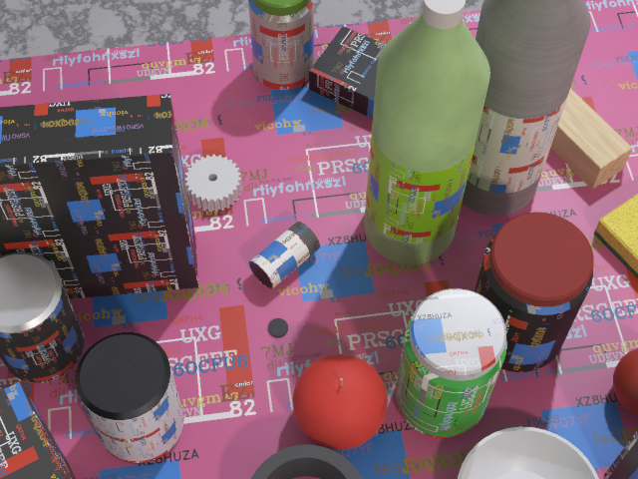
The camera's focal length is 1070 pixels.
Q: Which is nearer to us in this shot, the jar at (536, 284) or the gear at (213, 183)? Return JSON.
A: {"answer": "jar"}
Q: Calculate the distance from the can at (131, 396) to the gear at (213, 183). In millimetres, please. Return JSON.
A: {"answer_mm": 276}
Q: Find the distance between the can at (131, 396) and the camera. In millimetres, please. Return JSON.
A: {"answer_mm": 820}
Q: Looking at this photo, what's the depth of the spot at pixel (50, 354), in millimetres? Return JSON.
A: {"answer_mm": 902}
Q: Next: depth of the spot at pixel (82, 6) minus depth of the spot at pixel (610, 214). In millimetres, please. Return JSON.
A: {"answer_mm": 1101}
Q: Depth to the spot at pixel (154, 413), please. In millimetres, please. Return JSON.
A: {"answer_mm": 830}
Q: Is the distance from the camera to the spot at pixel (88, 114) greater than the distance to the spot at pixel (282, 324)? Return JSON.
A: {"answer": false}
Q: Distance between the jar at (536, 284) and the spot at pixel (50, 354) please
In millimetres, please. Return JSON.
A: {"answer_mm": 409}
